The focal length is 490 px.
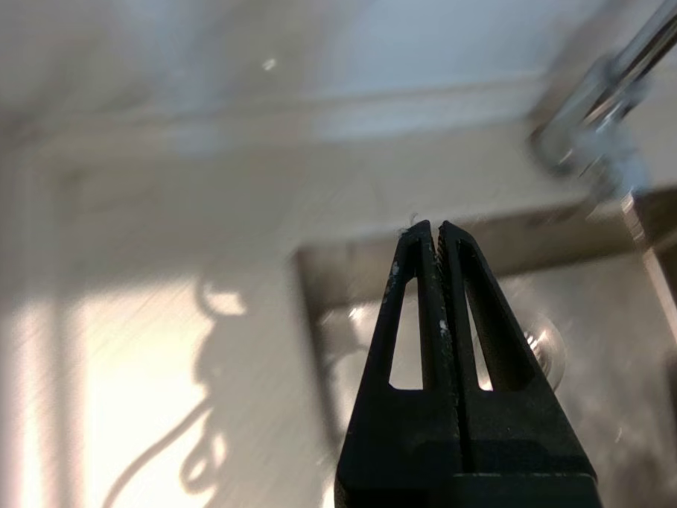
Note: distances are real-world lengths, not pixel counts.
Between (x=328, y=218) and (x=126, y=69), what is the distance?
0.600ft

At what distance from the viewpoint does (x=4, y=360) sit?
325mm

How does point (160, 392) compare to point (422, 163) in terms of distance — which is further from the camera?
point (422, 163)

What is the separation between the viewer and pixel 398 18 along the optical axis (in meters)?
0.36

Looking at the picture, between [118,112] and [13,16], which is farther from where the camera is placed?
[118,112]

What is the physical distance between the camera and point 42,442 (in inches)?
12.61

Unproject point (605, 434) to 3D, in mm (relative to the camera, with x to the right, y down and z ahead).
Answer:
(321, 219, 546)

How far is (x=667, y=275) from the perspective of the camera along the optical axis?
59.9 cm

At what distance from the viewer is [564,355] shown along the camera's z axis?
58.1 centimetres

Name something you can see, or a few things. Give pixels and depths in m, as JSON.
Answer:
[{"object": "faucet", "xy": [609, 99], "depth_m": 0.357}]

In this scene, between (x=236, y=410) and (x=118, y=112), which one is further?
(x=118, y=112)

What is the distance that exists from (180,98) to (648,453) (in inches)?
24.79

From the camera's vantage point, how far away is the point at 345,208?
0.42 m

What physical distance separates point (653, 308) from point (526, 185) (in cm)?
31.6

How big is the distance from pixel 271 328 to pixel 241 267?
5.7 cm

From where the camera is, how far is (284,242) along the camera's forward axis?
1.325ft

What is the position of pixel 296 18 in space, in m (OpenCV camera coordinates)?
(-0.029, -0.167, 0.350)

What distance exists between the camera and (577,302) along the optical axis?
0.61 meters
